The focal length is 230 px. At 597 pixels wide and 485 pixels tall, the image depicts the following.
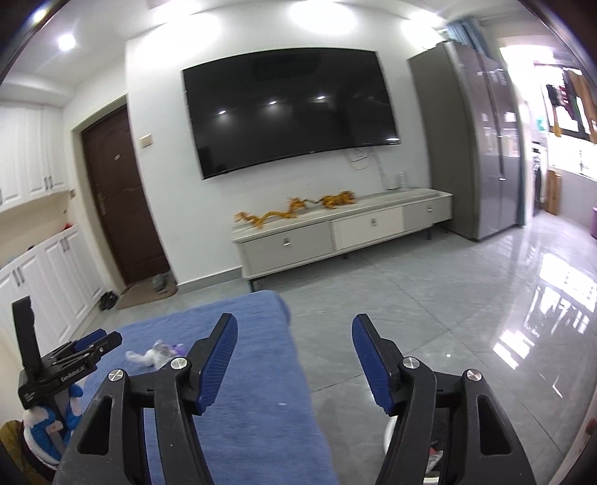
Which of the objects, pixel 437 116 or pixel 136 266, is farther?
pixel 136 266

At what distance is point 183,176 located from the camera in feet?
4.641

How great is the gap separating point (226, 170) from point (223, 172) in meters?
0.022

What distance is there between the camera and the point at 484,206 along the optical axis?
135.1cm

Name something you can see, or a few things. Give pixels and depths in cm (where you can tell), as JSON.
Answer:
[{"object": "white trash bin", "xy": [390, 429]}, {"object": "tall grey cabinet", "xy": [481, 141]}, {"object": "grey tiled floor", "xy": [428, 299], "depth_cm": 110.5}]

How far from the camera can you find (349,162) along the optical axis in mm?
1633

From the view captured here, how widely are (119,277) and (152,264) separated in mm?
476

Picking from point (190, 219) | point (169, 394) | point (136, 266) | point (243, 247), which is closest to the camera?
point (169, 394)

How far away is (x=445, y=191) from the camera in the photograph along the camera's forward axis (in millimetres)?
1684

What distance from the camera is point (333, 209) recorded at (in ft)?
5.110

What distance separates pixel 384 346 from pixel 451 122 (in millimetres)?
2065

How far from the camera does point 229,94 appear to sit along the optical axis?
47.32 inches

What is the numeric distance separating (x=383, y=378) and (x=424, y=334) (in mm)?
1035

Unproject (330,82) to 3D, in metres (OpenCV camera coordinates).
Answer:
(0.259, -1.300, 1.296)

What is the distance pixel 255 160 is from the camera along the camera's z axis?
143.1 centimetres

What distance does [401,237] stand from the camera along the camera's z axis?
188.7 cm

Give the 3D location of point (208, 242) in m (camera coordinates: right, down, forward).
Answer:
(-0.653, -0.131, 1.636)

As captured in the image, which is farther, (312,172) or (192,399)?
(312,172)
